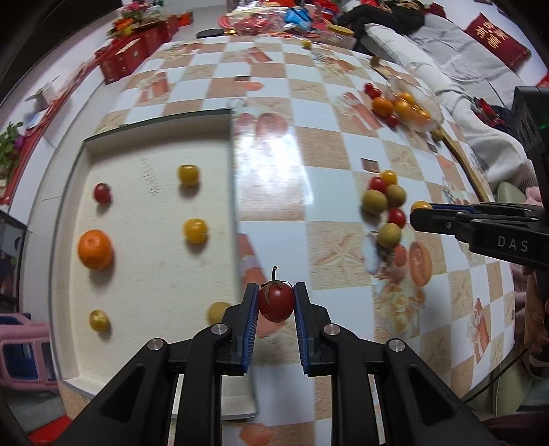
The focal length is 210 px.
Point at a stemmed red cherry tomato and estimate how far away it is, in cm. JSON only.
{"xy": [276, 304], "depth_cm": 10.7}
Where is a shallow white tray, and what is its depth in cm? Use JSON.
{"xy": [144, 247], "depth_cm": 17.2}
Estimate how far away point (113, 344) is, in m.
0.137
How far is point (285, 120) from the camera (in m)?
0.248
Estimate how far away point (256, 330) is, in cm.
16.7
